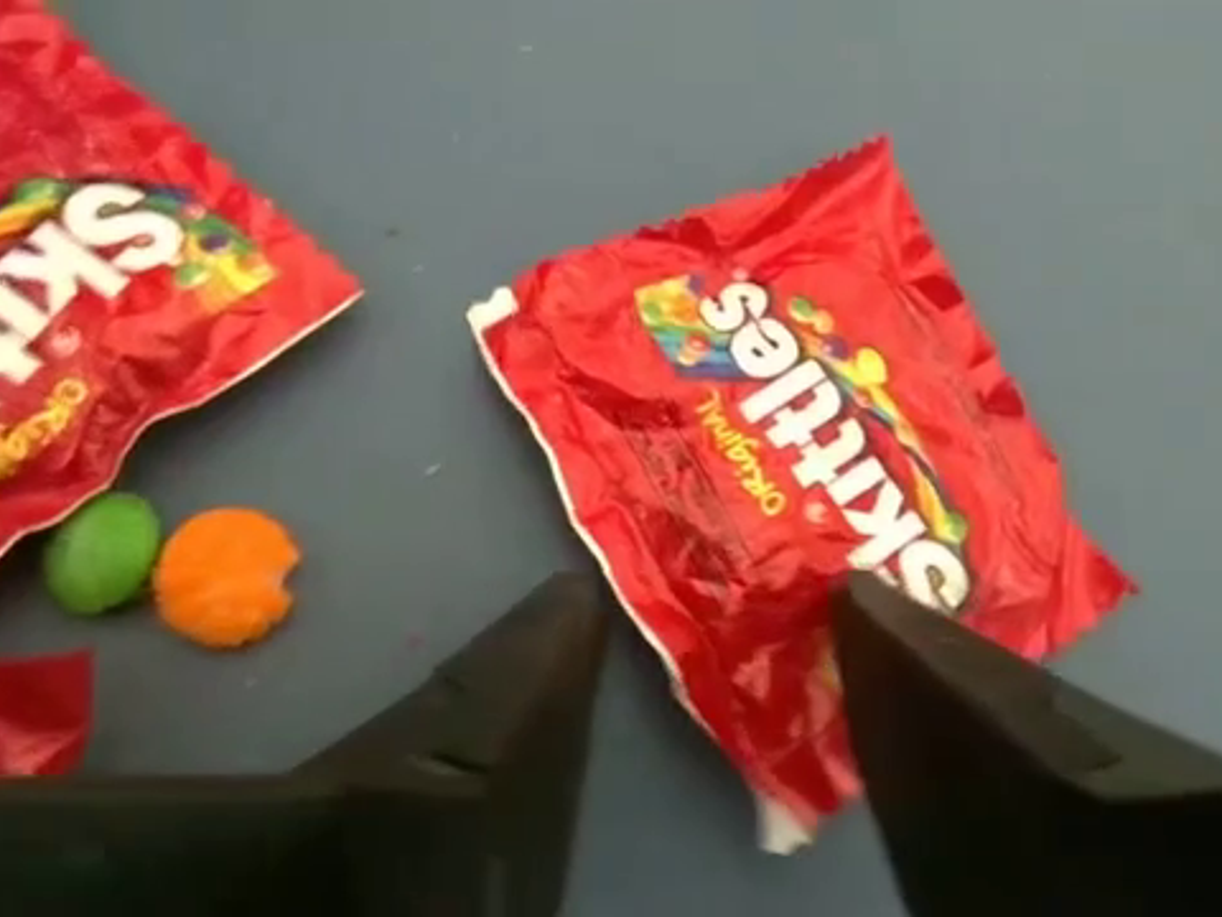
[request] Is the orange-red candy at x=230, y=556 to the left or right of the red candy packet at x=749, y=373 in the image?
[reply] left
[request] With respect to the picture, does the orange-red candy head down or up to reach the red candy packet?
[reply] up
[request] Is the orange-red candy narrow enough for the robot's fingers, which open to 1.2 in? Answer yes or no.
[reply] yes
